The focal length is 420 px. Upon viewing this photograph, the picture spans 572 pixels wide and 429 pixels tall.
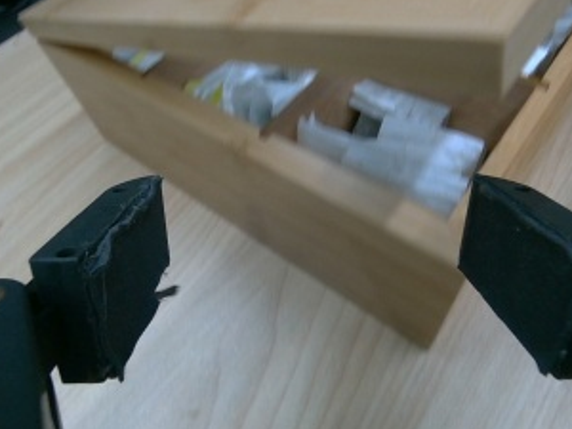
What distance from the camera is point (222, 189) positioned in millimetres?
190

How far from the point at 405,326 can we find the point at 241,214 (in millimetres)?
89

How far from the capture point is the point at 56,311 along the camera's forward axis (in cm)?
6.4

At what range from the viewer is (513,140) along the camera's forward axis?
0.432ft

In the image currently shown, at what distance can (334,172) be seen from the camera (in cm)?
13.3

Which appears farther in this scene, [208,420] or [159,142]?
[159,142]

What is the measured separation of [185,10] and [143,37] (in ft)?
0.078

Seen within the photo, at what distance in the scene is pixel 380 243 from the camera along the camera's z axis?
130 mm

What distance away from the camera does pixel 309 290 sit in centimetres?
19.2

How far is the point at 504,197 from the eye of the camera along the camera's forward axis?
76 mm

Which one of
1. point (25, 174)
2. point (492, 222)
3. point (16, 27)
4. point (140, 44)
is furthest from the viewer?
point (16, 27)

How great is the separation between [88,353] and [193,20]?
101 mm

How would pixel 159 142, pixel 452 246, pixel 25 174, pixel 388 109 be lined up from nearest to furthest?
pixel 452 246
pixel 388 109
pixel 159 142
pixel 25 174

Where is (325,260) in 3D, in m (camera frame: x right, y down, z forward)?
(0.016, 0.019, 0.171)

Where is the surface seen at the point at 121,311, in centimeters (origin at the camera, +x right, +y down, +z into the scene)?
(-2.9, 1.7, 7.4)

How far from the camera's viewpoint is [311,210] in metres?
0.145

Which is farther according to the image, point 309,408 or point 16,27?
point 16,27

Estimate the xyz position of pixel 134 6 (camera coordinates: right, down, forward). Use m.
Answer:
(-0.057, -0.078, 0.154)

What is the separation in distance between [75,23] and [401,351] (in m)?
0.195

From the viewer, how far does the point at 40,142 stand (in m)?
0.279

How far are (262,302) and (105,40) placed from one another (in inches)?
5.13

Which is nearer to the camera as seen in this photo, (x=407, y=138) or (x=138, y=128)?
(x=407, y=138)

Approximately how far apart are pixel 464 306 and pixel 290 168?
102mm
